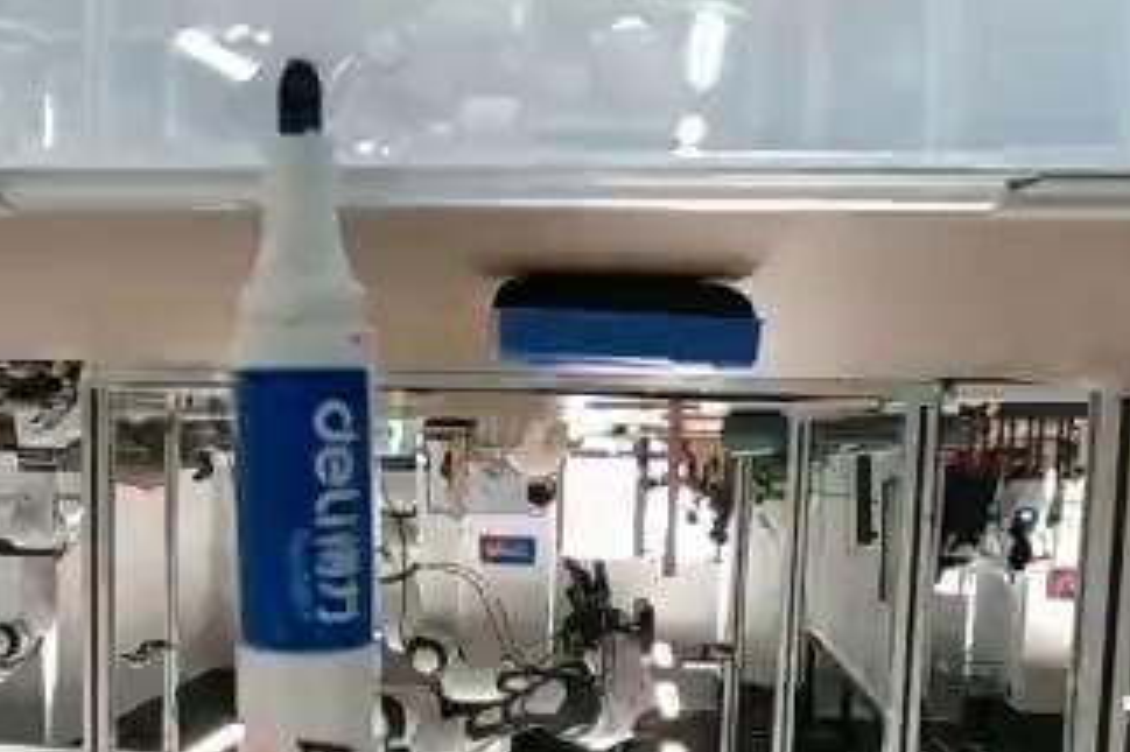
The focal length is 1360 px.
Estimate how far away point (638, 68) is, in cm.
20.1
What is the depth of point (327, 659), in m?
0.131
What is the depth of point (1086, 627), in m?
1.172
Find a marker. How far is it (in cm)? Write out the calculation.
Pixel: (306, 344)
Edges: (239, 709), (372, 707)
Span in pixels = sqrt((372 - 239)^2 + (709 - 707)^2) = 133 px
Real span ≈ 1.3 cm
Depth = focal length * real span / span in pixels = 1360 * 1.3 / 133 = 13.3 cm
